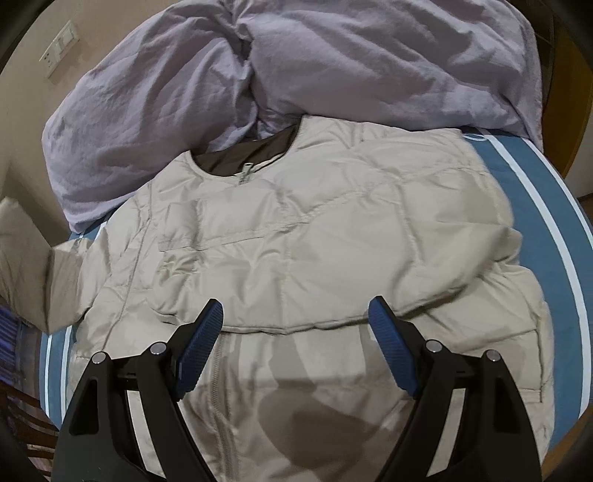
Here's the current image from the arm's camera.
estimated depth of the spot at pixel <250, 174>: 0.30 m
range to the rumpled lilac quilt at <333, 59>: 0.23 m
depth to the spot at pixel <281, 334>: 0.16 m
closer one (the beige puffer jacket at <296, 237>, the spot at pixel <182, 195>): the beige puffer jacket at <296, 237>
the spot at pixel <237, 85> z-depth: 0.28 m
the spot at pixel <247, 353> vs the spot at pixel <190, 150> nearer: the spot at pixel <247, 353>
